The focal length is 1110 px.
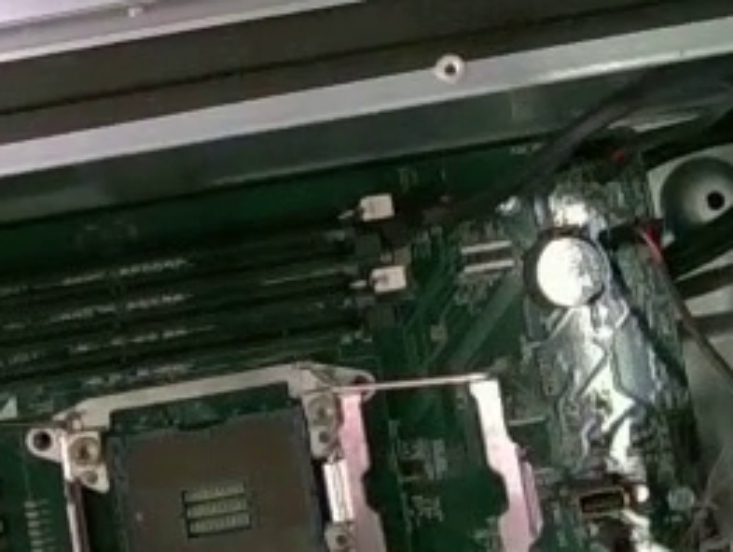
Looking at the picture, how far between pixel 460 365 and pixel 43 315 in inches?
4.87

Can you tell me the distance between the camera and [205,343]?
323 millimetres

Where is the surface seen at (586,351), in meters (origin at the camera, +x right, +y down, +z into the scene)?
(0.064, 0.022, 0.337)

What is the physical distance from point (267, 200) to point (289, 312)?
3.4 centimetres

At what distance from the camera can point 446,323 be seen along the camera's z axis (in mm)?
333

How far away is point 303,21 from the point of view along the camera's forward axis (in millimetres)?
182

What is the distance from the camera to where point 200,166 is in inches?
11.44

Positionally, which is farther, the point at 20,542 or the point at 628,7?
the point at 20,542

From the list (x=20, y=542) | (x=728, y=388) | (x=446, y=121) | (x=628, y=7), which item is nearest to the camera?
(x=628, y=7)

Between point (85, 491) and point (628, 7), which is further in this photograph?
point (85, 491)

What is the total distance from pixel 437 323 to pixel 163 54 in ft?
0.561

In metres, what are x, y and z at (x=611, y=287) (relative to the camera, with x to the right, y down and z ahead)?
(0.071, 0.003, 0.338)

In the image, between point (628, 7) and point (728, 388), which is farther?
point (728, 388)

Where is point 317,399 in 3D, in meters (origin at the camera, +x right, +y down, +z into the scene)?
(-0.015, 0.035, 0.320)

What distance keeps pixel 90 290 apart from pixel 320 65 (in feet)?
0.531

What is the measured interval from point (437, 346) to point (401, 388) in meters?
0.017

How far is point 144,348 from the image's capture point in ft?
1.055

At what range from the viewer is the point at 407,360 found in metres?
0.331

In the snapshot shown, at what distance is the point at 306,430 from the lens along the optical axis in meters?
0.324

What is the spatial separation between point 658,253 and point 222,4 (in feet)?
0.502

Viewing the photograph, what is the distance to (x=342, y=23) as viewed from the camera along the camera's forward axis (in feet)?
0.598

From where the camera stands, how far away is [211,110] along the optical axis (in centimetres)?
17.9

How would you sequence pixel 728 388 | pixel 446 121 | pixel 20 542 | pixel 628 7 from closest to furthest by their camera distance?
pixel 628 7
pixel 446 121
pixel 20 542
pixel 728 388
